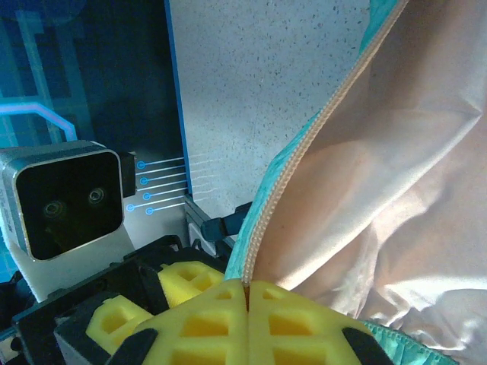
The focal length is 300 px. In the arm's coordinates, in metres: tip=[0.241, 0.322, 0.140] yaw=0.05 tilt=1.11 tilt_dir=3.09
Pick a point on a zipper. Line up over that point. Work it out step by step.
Zipper: at (249, 260)
Where the gripper would land: (464, 217)
Error right in the image ≈ 0.004 m
Error up in the image ≈ 0.016 m, after correcting for the viewing angle (in raw pixels, the point is below the landing spot)
Image right, in the arm's axes = (cos(yaw), sin(yaw)) = (cos(0.05), sin(0.05)) = (0.999, 0.050)
Image up, in the arm's axes = (-sin(yaw), cos(yaw)) = (-0.050, 0.999)
Move = error right × image right + error up × image up = 0.004 × (0.999, 0.050) + 0.016 × (-0.050, 0.999) = (0.003, 0.016) m
Target = tip + move = (0.241, 0.322) + (0.003, 0.016) = (0.244, 0.338) m
Length of the move = √(0.003² + 0.016²) = 0.016 m
Lined up before the move (within 0.02 m)? 0.016 < 0.02, so yes
